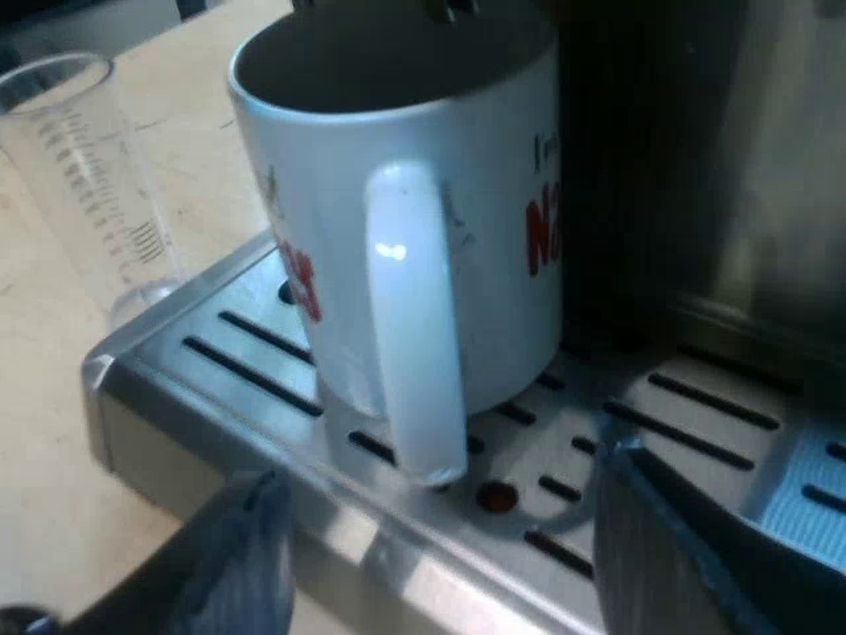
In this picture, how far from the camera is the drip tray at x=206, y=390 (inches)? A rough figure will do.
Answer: 10
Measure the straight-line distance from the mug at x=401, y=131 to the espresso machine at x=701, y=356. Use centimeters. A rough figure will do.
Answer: 12
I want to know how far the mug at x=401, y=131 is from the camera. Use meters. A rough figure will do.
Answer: 0.17
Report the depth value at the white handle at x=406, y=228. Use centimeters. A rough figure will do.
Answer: 16
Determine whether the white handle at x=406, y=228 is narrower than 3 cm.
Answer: yes
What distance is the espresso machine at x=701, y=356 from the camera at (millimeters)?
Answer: 239
